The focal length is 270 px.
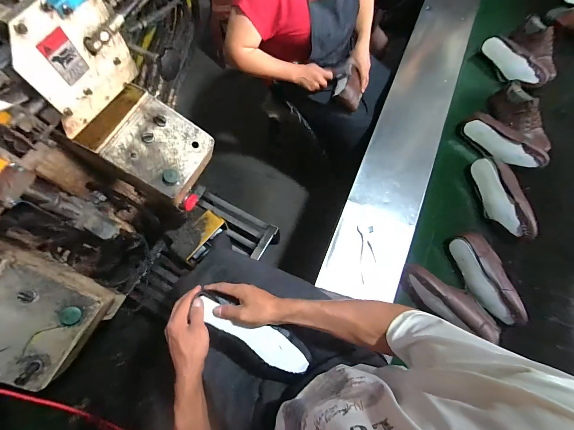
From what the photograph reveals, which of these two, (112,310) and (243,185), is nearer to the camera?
(112,310)

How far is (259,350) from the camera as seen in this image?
0.536 metres

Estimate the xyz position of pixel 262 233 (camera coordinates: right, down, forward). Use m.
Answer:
(-0.116, 0.090, 1.289)

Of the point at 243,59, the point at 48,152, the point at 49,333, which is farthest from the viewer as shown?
the point at 243,59

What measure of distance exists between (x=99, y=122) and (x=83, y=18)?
29.8 centimetres

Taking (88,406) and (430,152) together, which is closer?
(430,152)

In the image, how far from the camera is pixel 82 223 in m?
0.682

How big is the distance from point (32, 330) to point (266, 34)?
41.47 inches

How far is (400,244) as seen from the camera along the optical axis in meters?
0.800

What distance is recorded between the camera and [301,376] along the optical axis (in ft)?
1.787

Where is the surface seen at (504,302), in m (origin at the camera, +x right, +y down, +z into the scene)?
(0.597, 0.240, 0.742)

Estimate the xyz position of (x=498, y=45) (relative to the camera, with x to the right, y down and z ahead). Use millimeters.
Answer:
(802, -646, 1030)

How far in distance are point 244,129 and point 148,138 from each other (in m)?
0.652

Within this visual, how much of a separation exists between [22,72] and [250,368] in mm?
657

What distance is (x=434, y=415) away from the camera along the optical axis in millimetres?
260

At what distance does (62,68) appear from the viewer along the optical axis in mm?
486

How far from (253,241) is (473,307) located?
868mm

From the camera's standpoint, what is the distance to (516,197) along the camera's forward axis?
2.651 feet

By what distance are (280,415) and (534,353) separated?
733 millimetres

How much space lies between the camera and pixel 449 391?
287 mm

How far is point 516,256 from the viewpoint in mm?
834

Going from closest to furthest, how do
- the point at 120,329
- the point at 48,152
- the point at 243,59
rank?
the point at 48,152
the point at 243,59
the point at 120,329

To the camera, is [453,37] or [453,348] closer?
[453,348]
